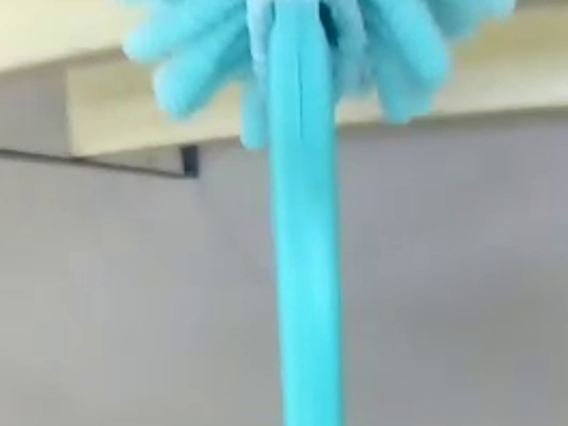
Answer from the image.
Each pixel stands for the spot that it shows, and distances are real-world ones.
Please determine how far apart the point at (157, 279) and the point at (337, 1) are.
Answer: 0.454 meters.
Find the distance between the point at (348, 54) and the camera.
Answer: 0.135 meters.
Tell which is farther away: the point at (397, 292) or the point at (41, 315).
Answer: The point at (41, 315).
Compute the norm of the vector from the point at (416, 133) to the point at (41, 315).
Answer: 0.321 meters.
